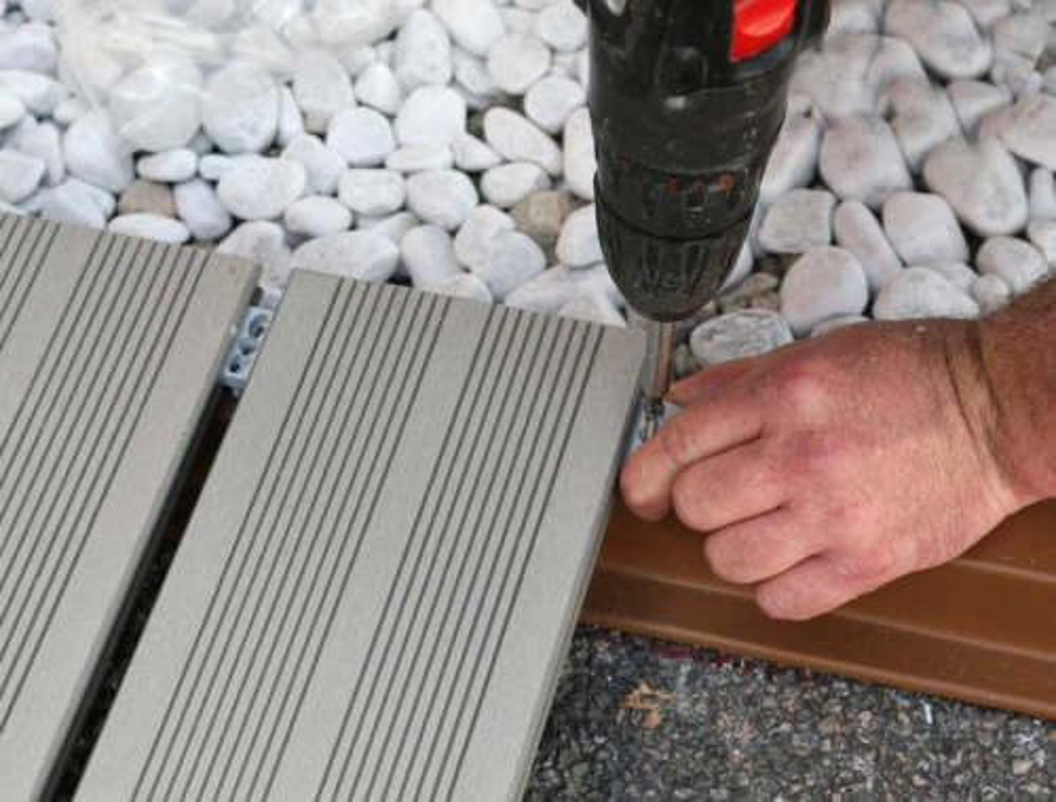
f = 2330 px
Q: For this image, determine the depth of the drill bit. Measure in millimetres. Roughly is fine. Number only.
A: 714
